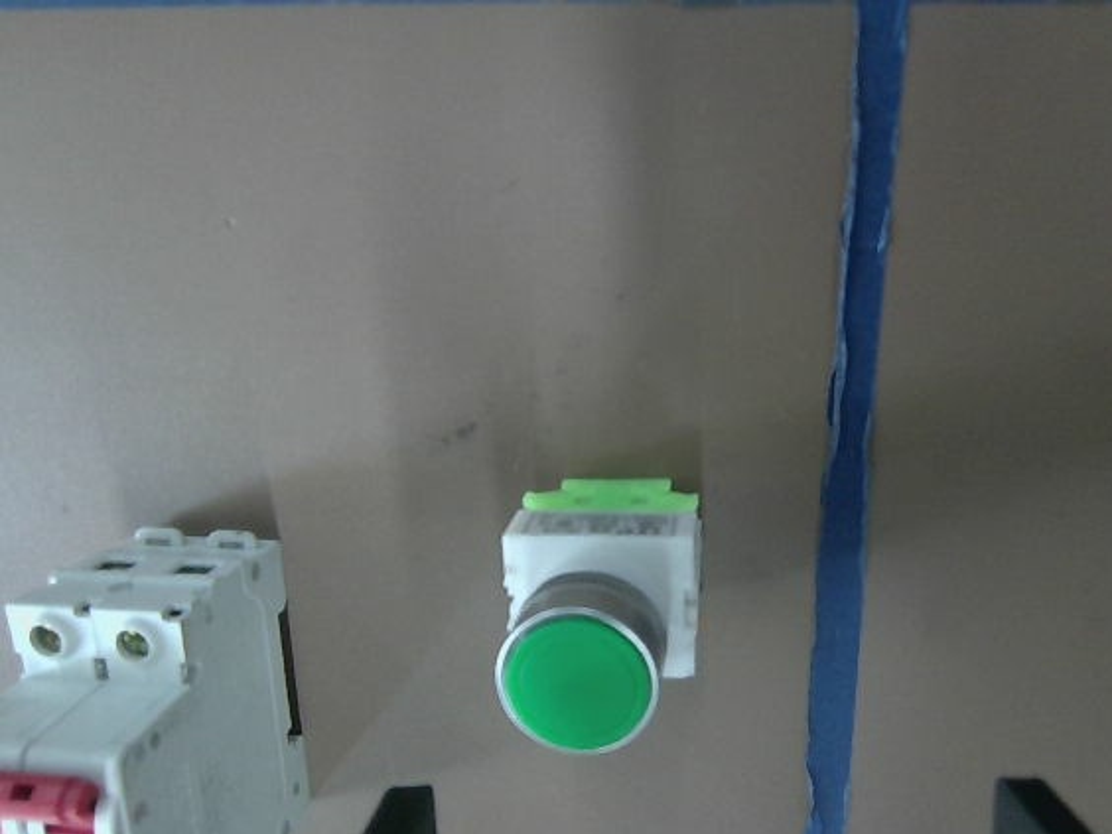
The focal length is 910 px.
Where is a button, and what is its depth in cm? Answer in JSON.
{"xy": [584, 629], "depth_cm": 14.7}
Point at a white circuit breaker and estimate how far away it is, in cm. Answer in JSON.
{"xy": [139, 738], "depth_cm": 16.4}
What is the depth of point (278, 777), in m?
0.220
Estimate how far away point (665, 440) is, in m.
0.200
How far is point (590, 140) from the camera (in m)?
0.182
